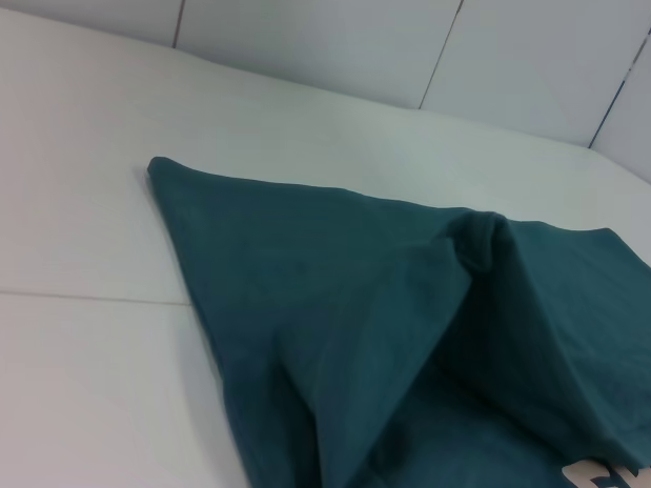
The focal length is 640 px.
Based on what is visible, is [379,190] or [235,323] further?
[379,190]

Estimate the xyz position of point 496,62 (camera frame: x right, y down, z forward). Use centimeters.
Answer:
(27.2, -28.8, 102.8)

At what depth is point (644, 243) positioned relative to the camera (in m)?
0.768

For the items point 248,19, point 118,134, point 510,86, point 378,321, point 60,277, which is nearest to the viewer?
point 378,321

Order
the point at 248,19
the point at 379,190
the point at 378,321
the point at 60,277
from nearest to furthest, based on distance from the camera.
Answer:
the point at 378,321 → the point at 60,277 → the point at 379,190 → the point at 248,19

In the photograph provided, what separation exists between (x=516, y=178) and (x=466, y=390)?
52.5 centimetres

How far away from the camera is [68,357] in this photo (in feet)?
0.994

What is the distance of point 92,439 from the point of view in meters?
0.266

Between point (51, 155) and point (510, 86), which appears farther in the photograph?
point (510, 86)

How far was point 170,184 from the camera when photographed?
48.8 cm

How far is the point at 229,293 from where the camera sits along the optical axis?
0.388 metres

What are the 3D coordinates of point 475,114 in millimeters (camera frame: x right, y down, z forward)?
(247, -214, 1061)

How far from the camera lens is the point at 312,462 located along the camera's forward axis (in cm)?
29.2

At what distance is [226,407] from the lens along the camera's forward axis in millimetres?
306

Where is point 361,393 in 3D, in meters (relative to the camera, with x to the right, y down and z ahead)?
(0.016, 0.067, 0.285)

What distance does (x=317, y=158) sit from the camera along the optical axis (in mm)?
666

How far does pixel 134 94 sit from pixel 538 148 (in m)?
0.658

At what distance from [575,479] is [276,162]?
391 millimetres

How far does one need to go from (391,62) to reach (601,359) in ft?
2.052

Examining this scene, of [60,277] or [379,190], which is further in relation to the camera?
[379,190]

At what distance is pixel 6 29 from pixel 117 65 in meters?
0.121

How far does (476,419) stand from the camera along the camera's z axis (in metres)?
0.350

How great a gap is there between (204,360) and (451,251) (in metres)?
0.139
